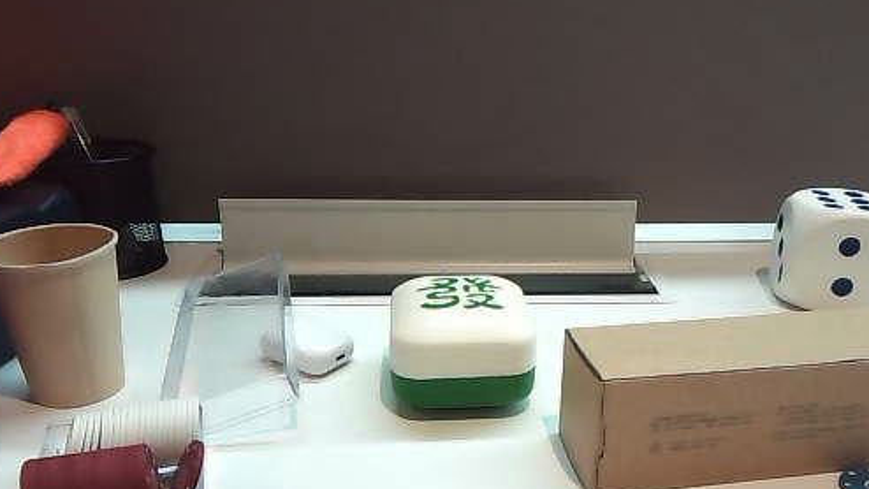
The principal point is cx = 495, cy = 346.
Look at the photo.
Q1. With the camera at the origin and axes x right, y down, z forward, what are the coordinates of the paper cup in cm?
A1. (-24.6, -2.0, 45.0)

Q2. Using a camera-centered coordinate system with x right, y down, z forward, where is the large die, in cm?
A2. (25.7, -7.5, 60.4)

